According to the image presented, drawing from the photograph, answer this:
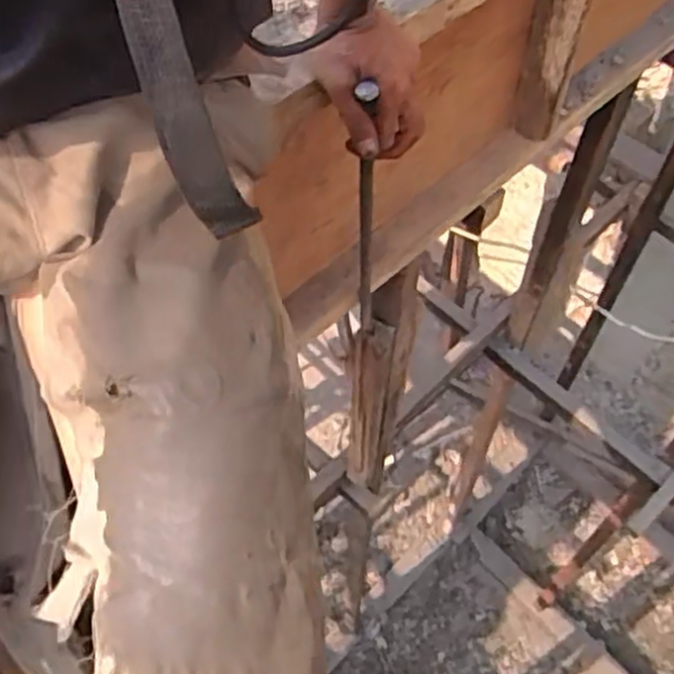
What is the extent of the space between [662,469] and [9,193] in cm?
189.2

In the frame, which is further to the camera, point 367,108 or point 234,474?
point 367,108

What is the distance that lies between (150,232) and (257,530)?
156 millimetres

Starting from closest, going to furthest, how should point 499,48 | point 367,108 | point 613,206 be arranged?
point 367,108 → point 499,48 → point 613,206

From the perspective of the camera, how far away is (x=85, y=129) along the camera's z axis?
384 millimetres

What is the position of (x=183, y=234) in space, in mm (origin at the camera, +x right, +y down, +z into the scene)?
(-78, -52, 387)

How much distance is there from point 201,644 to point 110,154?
241 mm

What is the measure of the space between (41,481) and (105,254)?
15.8 centimetres

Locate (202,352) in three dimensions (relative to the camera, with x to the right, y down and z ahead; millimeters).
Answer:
(-66, 8, 377)

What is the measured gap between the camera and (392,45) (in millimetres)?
617

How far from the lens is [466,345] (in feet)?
7.290

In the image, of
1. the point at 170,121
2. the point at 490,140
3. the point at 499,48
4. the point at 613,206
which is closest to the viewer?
the point at 170,121

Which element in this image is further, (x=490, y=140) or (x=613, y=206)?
(x=613, y=206)

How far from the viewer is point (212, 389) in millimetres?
373

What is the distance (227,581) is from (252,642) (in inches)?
1.16

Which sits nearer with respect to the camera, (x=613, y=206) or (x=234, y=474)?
(x=234, y=474)

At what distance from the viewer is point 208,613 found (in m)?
0.356

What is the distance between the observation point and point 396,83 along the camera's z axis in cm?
62.4

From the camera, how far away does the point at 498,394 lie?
2642 millimetres

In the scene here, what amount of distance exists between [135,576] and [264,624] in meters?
0.064

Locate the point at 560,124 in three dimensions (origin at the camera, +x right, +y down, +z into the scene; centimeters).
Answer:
(32.3, -30.7, 109.9)

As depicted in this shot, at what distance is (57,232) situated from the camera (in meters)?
0.389

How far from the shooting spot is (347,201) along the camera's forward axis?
35.82 inches
